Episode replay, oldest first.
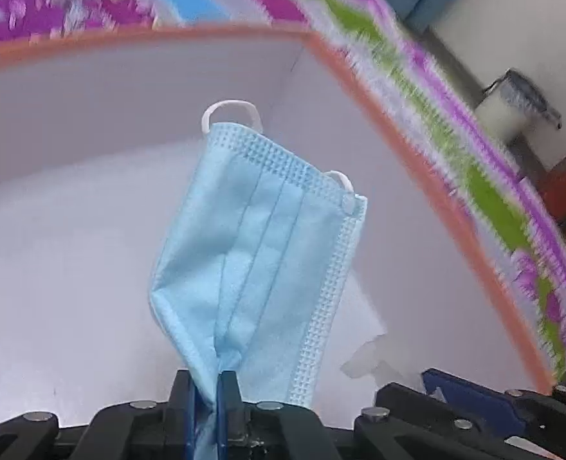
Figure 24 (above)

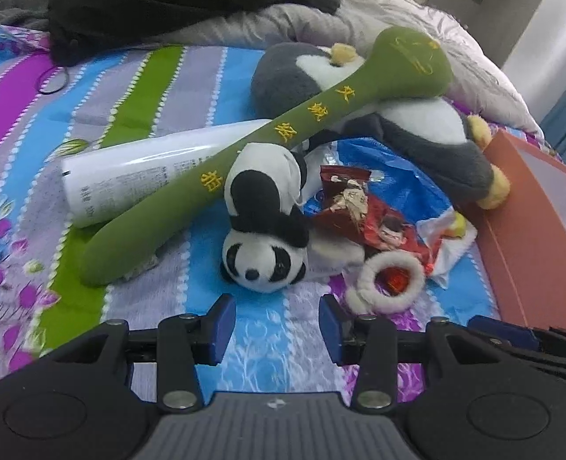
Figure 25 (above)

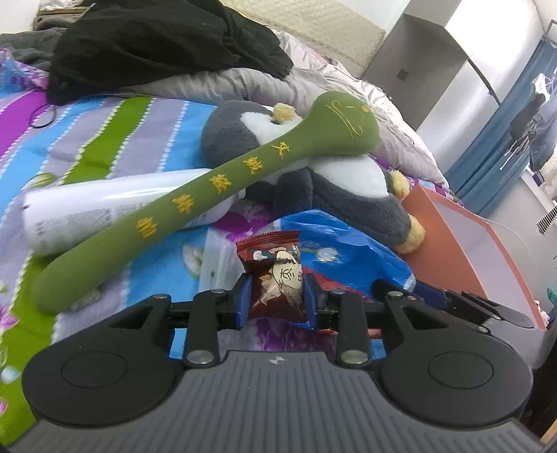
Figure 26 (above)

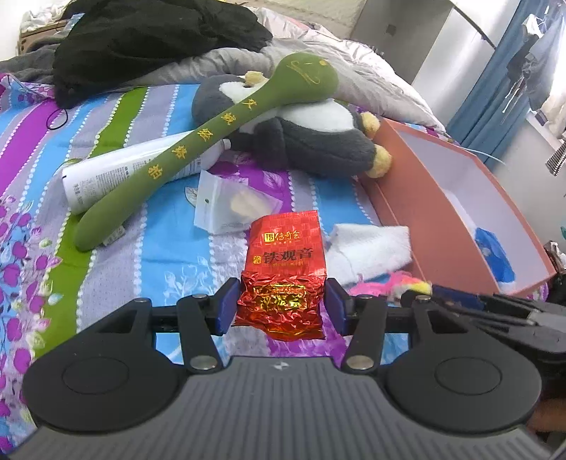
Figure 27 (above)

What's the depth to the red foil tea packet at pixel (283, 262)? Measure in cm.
Close to 15.3 cm.
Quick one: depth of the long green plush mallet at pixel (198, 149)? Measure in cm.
Estimated at 29.3 cm.
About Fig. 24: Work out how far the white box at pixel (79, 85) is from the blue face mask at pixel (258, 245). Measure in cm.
Just about 16.9 cm.
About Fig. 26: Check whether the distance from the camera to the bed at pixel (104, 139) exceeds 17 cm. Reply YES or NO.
YES
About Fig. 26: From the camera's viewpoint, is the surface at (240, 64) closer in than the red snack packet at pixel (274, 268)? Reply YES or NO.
NO
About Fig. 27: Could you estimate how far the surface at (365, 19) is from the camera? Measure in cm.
It's roughly 155.4 cm from the lens.
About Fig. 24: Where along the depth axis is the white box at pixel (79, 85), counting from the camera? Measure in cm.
It's 26.0 cm away.
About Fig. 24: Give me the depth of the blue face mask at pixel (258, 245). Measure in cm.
The blue face mask at pixel (258, 245) sits about 17.1 cm away.
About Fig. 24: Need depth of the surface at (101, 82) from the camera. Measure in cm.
I'd estimate 27.0 cm.
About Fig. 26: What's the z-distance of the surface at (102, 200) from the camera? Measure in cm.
Roughly 18.3 cm from the viewpoint.
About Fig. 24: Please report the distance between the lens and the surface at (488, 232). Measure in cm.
About 50.6 cm.
